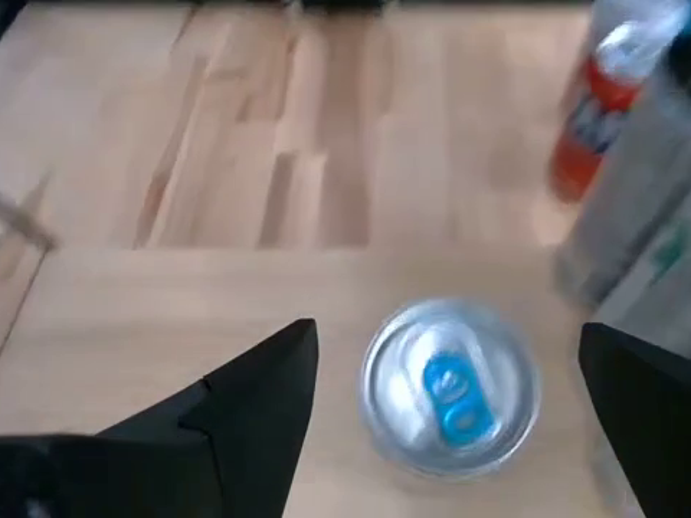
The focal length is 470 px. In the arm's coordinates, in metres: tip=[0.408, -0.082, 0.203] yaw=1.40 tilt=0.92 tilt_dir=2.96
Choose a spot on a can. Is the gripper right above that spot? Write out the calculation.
Can: at (451, 390)
Spot straight below the gripper: (434, 458)
Error right in the picture ~ 0.010 m
Error up in the picture ~ 0.036 m
Picture right, in the arm's axes = (cos(yaw), sin(yaw)) = (cos(1.40), sin(1.40)) = (0.170, 0.985)
Picture up, in the arm's axes = (-sin(yaw), cos(yaw)) = (-0.985, 0.170)
Move = error right * picture right + error up * picture up = 0.010 * (0.170, 0.985) + 0.036 * (-0.985, 0.170) = (-0.034, 0.016) m
New position = tip + move = (0.408, -0.082) + (-0.034, 0.016) = (0.374, -0.066) m
Length of the move = sqrt((-0.034)**2 + 0.016**2) = 0.038 m
Lined up (within 0.02 m)? 0.038 >= 0.02, so no
